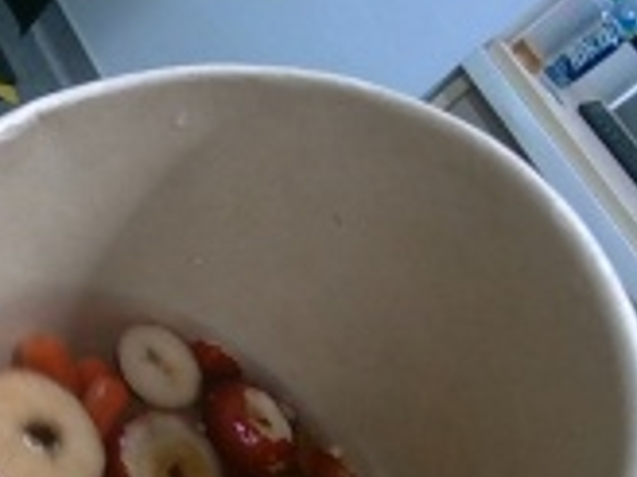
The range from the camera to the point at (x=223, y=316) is 5.1 in.
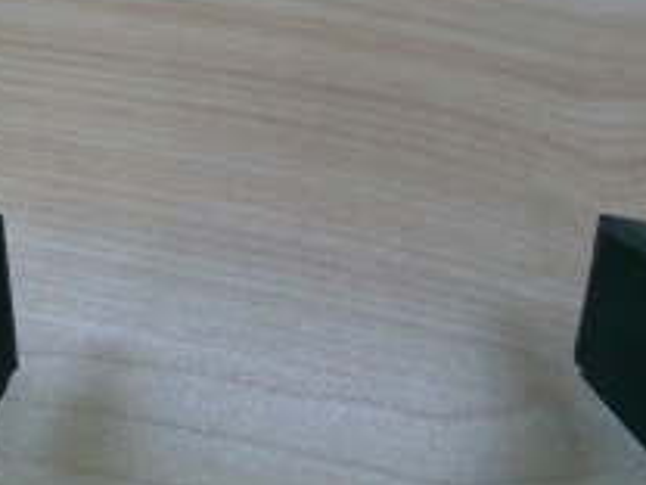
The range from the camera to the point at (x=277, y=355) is 4.5 in.
